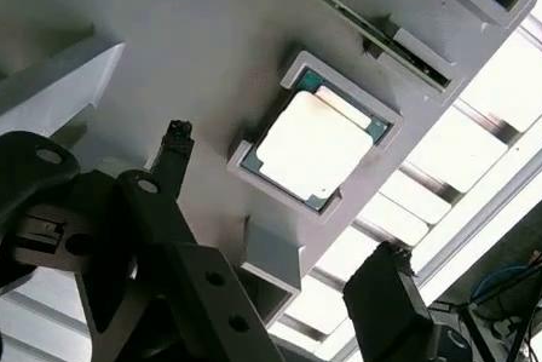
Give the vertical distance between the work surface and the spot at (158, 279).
157mm
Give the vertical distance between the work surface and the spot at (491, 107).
0mm
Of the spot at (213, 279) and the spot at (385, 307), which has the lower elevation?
The spot at (385, 307)
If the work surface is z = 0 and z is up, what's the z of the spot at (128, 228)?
142mm
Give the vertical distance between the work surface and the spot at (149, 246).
151mm
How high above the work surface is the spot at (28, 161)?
140mm
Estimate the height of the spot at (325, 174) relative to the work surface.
19mm
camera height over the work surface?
227mm
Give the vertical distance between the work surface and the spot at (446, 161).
0mm
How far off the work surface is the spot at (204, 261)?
155mm
